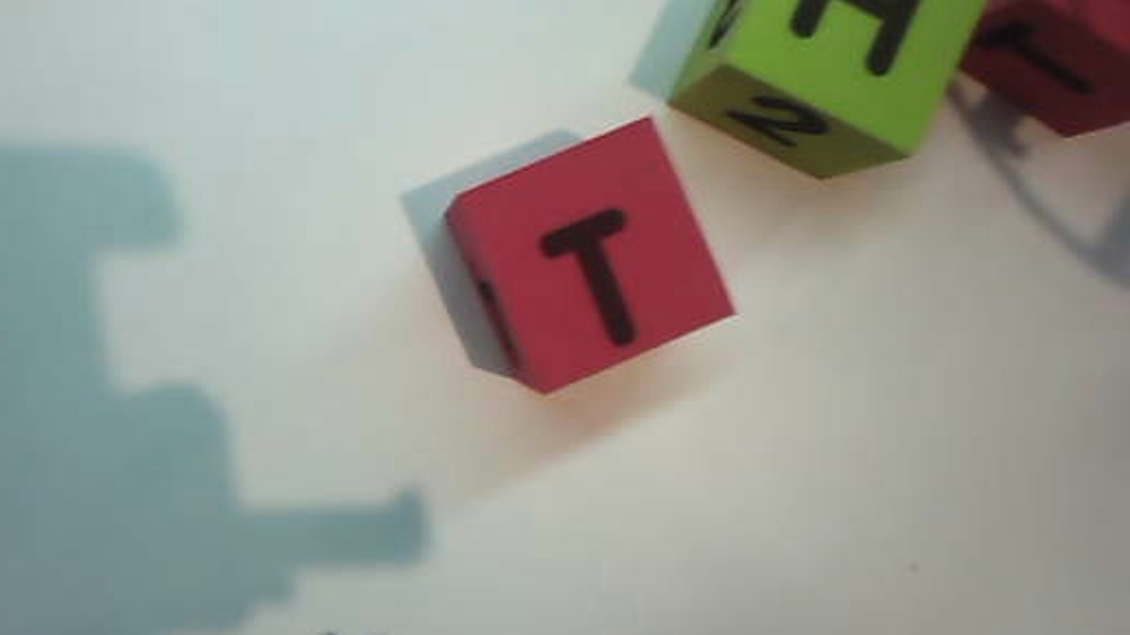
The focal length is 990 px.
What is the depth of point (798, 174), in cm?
28.4
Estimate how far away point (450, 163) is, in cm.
27.9
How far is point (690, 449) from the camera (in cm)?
28.0
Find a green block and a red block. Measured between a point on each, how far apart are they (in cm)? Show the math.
Green block: pixel (839, 25), depth ≈ 23.5 cm
Red block: pixel (583, 244), depth ≈ 22.9 cm
Gap in the image plane ≈ 8.0 cm
Depth gap = 23.5 − 22.9 = 0.6 cm
Total distance = √(gap in the image plane² + depth gap²) = √(8.0² + 0.6²) = 8.0 cm
